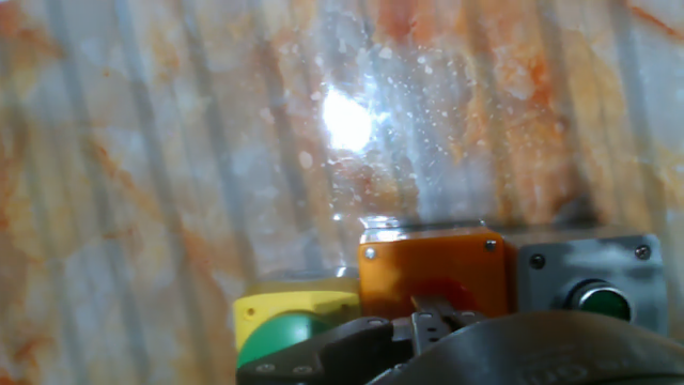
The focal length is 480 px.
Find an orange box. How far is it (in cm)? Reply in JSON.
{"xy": [435, 262], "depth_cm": 26.2}
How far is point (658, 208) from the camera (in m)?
0.32
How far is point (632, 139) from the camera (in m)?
0.31
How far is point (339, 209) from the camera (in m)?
0.33
